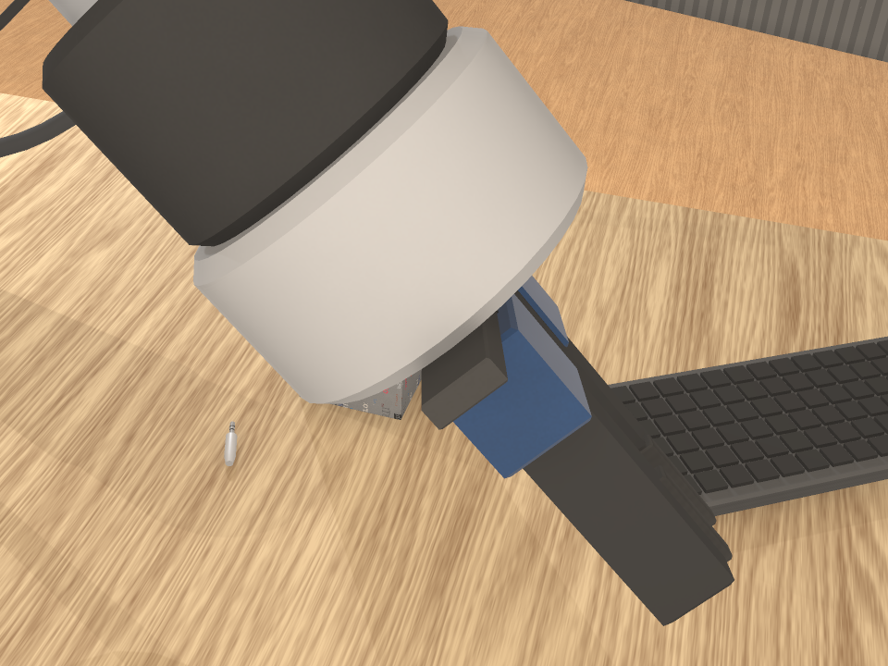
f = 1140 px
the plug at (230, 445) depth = 75.0 cm.
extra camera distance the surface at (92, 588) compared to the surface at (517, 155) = 44.2 cm.
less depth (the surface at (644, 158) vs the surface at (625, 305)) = The surface at (625, 305).
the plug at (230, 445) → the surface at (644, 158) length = 233.9 cm.
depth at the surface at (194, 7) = 19.4 cm.
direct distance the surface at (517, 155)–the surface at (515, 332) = 3.4 cm.
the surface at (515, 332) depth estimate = 22.1 cm.
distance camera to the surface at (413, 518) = 71.5 cm.
